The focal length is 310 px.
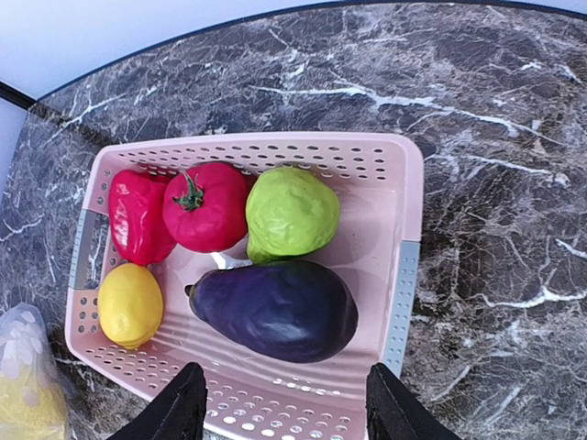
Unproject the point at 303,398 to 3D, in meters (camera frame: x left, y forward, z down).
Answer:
(-0.016, 0.243, 0.154)

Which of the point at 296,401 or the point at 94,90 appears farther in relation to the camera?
the point at 94,90

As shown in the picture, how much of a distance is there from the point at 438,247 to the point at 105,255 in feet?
1.041

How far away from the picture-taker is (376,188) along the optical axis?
0.850ft

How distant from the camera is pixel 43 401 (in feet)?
0.838

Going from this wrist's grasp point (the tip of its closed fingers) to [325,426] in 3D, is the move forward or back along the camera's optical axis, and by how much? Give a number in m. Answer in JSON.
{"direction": "forward", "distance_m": 0.101}

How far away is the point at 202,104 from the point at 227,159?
0.464 feet

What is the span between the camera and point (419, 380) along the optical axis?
0.215 meters

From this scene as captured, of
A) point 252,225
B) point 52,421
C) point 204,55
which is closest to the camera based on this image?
point 252,225

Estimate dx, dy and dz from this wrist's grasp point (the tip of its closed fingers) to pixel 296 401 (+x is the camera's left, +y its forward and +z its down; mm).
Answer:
(-10, 143, 102)

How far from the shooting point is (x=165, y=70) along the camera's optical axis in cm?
39.2

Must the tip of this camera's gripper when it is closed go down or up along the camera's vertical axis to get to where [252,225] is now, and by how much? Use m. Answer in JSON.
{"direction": "up", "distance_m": 0.049}

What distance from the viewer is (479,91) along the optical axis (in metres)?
0.242

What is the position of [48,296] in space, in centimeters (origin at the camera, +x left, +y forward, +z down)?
(38.0, 39.5, 12.2)

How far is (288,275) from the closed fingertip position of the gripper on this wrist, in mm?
108

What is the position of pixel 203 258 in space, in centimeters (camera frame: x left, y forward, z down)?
(8.1, 30.3, 3.8)

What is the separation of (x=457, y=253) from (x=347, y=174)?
0.363 ft

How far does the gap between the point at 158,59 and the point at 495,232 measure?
1.580 feet

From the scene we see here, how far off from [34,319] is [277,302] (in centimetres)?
40.5

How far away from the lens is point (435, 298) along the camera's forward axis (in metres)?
0.226

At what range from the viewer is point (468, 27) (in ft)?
0.840

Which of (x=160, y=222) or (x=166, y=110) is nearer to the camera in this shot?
(x=160, y=222)

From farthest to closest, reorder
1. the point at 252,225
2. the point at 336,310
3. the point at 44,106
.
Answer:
1. the point at 44,106
2. the point at 252,225
3. the point at 336,310

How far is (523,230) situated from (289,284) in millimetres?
198

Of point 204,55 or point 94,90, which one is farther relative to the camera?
point 94,90

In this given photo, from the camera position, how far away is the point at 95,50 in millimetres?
450

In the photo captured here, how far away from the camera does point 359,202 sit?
26.2cm
